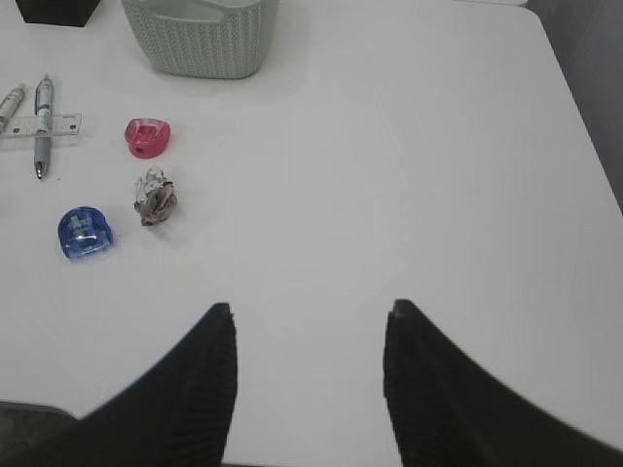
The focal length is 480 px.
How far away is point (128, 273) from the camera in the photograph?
374mm

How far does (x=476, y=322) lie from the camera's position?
1.203 ft

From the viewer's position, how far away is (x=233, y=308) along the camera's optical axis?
0.362 metres

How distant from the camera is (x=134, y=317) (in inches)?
13.89

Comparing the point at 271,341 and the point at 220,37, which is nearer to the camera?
the point at 271,341

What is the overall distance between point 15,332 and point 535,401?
36.8 centimetres

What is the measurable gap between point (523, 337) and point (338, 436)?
6.24 inches

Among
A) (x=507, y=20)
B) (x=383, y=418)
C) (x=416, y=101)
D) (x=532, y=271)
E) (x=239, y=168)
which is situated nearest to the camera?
(x=383, y=418)

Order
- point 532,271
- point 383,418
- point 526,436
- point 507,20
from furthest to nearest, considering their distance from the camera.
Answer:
point 507,20 → point 532,271 → point 383,418 → point 526,436

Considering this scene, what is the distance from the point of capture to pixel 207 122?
0.485 metres

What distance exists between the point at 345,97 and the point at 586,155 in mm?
253

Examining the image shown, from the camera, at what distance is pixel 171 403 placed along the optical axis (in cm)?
7.5

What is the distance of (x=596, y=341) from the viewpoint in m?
0.363

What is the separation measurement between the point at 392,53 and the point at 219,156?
0.849ft

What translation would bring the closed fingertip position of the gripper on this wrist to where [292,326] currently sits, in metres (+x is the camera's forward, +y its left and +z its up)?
(0.235, 0.015, -0.057)

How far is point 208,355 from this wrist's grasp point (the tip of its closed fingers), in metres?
0.036

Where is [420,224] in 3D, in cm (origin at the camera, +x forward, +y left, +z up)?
(42.0, -9.3, -0.7)

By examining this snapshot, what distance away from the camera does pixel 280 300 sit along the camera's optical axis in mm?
368

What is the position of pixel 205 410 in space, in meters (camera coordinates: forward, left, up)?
(0.088, 0.020, -0.035)

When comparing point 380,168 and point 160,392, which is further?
point 380,168

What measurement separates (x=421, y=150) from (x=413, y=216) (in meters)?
0.087

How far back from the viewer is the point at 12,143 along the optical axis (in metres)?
0.450

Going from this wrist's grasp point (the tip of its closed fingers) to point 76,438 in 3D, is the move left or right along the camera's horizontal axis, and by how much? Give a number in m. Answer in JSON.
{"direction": "left", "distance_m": 0.031}

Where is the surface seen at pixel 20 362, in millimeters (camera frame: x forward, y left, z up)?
(328, 200, -100)

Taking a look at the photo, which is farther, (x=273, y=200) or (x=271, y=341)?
(x=273, y=200)

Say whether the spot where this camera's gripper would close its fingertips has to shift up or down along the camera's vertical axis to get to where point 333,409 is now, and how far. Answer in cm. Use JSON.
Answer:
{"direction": "down", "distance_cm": 10.4}
